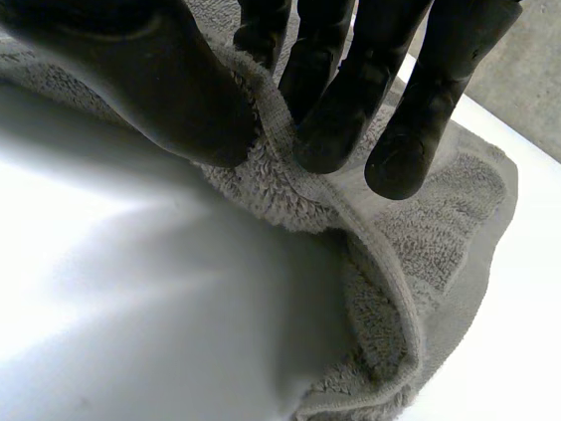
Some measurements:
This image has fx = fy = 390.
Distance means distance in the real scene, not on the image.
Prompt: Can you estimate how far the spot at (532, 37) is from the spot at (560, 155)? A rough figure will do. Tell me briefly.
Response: About 0.17 m apart.

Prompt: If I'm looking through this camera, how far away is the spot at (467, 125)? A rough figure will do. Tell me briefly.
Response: Roughly 0.53 m.

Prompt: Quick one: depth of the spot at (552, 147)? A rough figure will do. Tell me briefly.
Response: Roughly 0.57 m.

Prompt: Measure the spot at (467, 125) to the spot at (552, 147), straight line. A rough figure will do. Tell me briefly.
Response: Best guess: 0.14 m.

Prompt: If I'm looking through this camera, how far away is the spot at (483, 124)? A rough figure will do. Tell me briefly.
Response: Its depth is about 0.56 m.

